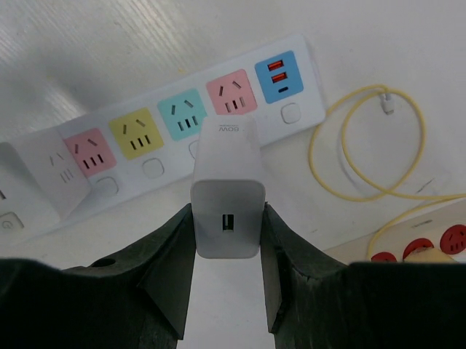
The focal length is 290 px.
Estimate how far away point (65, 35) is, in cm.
23.1
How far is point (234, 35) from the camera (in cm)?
24.9
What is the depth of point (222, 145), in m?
0.135
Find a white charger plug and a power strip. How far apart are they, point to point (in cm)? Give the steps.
White charger plug: pixel (227, 188), depth ≈ 12.0 cm
Power strip: pixel (133, 147), depth ≈ 23.5 cm
Offset across the image ≈ 8.6 cm
Depth offset = 23.5 − 12.0 = 11.5 cm
Total distance = √(offset across the image² + depth offset²) = √(8.6² + 11.5²) = 14.4 cm
